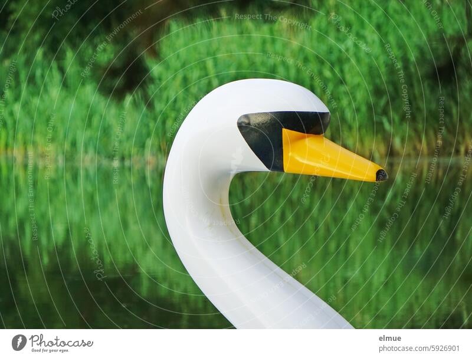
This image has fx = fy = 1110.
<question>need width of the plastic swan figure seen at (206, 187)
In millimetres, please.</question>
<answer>963 mm</answer>
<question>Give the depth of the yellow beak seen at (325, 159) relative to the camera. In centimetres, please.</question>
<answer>412.5 cm</answer>
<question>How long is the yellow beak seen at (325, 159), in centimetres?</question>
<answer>40.4 cm</answer>
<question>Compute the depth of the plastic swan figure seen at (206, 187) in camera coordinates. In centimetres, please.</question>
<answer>435.2 cm</answer>
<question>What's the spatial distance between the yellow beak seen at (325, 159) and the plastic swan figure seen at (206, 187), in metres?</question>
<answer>0.515 m</answer>
